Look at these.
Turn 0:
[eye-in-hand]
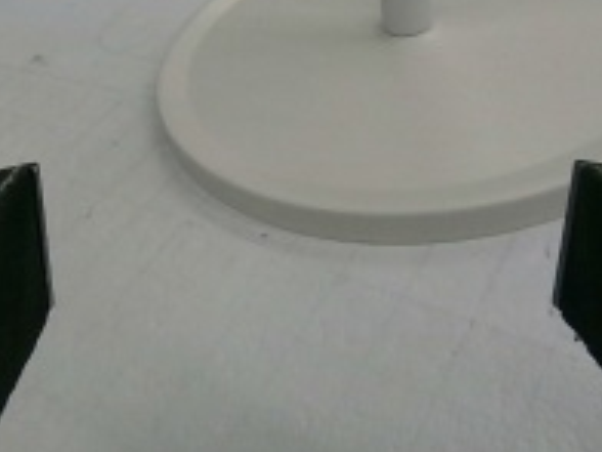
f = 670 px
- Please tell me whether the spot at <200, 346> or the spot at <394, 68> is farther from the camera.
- The spot at <394, 68>
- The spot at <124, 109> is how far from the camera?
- About 28.6 cm
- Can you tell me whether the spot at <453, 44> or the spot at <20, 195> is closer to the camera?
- The spot at <20, 195>
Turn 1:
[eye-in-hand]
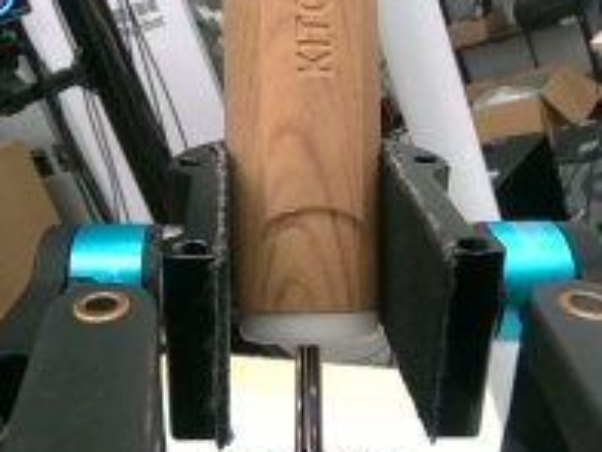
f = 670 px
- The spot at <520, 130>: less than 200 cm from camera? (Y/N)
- N
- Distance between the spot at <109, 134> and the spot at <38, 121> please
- About 77.1 cm
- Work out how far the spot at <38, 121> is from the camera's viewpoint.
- About 215.4 cm
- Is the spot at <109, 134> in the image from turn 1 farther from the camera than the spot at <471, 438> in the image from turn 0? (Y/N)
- Y
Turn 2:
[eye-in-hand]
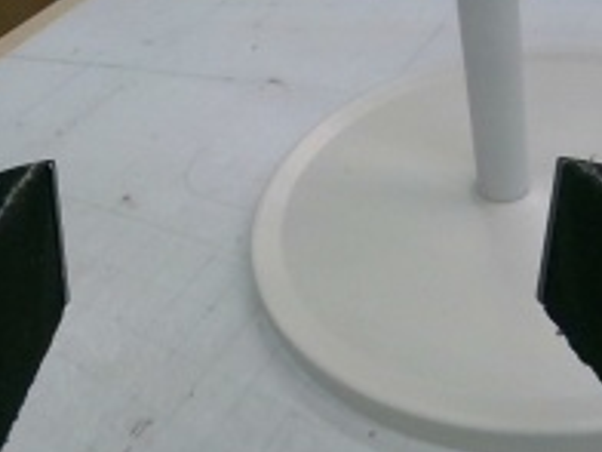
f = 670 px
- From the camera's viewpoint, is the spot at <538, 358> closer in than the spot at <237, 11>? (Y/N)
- Y
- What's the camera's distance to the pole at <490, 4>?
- About 21.2 cm
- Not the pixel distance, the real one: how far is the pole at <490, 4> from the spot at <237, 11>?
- About 33.1 cm
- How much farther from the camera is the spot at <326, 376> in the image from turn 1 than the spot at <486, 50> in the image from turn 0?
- 40.1 cm
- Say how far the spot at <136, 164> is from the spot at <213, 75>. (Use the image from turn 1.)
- About 121.6 cm
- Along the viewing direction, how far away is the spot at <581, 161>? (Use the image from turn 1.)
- About 166.1 cm
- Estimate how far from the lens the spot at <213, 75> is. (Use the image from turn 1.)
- About 259.8 cm
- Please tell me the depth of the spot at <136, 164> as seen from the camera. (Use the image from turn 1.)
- About 147.3 cm
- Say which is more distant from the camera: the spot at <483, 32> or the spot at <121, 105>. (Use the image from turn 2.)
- The spot at <121, 105>
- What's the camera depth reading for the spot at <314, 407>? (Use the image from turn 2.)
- About 23.6 cm
